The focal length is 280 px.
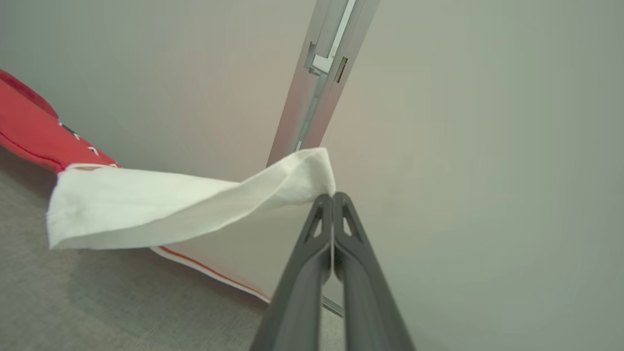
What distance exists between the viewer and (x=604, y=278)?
1.184 feet

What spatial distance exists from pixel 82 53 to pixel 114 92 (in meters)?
0.107

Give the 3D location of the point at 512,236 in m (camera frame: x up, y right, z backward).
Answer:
(-0.091, 0.299, -0.392)

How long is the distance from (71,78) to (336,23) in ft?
2.004

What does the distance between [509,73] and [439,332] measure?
45.9cm

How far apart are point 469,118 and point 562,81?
10.8 centimetres

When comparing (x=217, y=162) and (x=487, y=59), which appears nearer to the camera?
(x=487, y=59)

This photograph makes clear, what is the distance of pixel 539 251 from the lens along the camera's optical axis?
38.5cm

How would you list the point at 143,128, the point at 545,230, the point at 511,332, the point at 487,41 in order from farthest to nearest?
the point at 143,128
the point at 511,332
the point at 545,230
the point at 487,41

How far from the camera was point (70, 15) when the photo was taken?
0.545m

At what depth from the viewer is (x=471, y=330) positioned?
474mm

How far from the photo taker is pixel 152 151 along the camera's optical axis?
58.9 centimetres

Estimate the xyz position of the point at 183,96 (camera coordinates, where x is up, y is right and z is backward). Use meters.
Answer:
(0.145, -0.235, -0.510)

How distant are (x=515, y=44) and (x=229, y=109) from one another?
42.5cm

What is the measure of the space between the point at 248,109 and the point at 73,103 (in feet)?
1.539

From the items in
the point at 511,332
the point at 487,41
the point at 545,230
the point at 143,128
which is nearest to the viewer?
the point at 487,41

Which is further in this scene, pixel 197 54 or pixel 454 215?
pixel 197 54

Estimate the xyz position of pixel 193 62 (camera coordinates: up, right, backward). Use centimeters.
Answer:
(19.3, -20.4, -47.7)

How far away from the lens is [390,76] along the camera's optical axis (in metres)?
0.382

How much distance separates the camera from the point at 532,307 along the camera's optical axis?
1.365 feet

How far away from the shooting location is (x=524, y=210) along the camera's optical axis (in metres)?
0.374

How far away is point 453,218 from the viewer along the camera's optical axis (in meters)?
0.418

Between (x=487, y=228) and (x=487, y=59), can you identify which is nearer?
(x=487, y=59)
